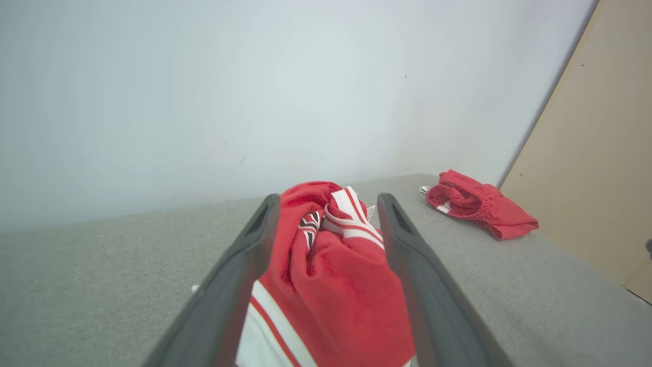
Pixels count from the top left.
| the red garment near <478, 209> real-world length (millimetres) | 187 |
